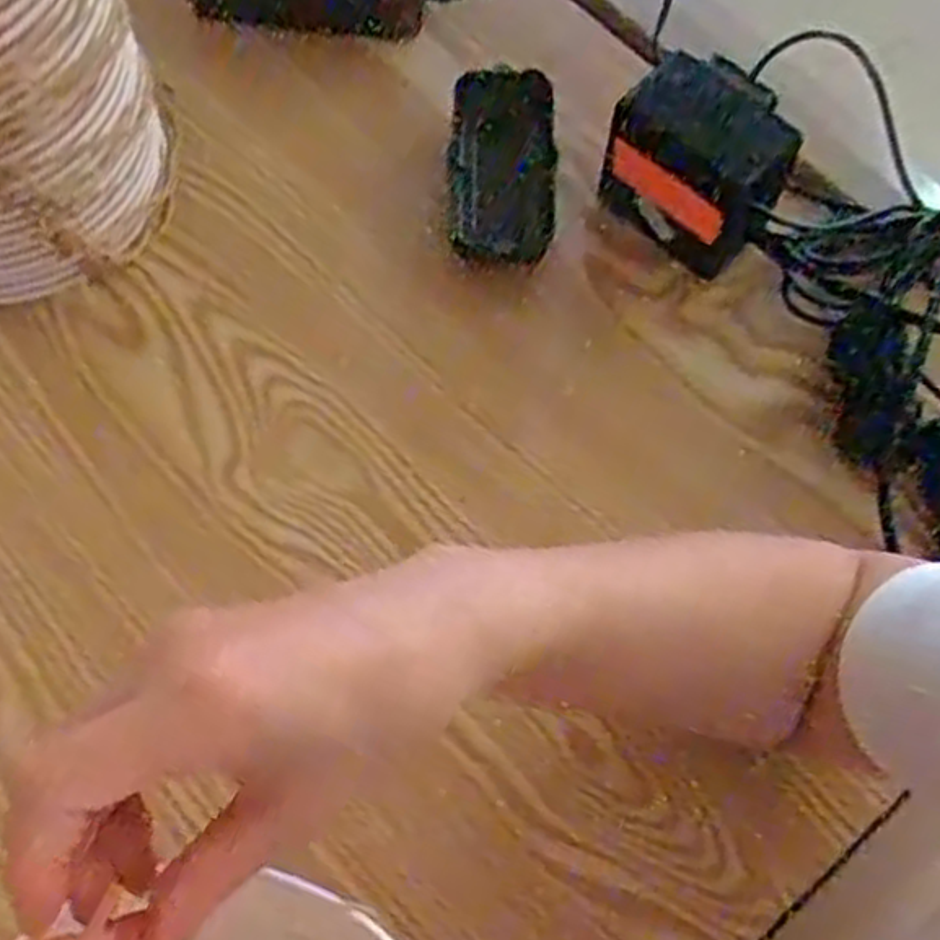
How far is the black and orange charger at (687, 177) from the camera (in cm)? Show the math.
Endpoints: (753, 80), (639, 233)
Physical size ≈ 9.1 cm
Size in the image = √((753 − 639)² + (233 − 80)²) = 191 px
Focal length ≈ 1090 px
Distance = focal length × physical size / size in the image = 1090 × 9.1 / 191 = 51.9 cm
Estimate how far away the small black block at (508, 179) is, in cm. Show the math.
Endpoints: (505, 66), (498, 265)
Physical size ≈ 10.3 cm
Size in the image = √((505 − 498)² + (265 − 66)²) = 199 px
Distance = focal length × physical size / size in the image = 1090 × 10.3 / 199 = 56.4 cm
